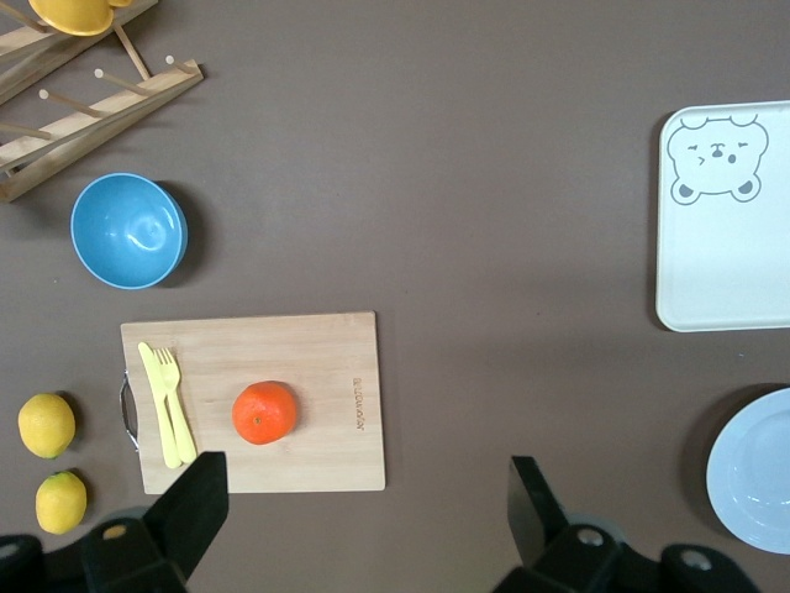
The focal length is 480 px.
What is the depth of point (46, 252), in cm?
61.5
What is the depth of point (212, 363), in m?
0.61
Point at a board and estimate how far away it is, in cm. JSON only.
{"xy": [367, 483], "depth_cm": 62.8}
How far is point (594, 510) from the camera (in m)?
0.63
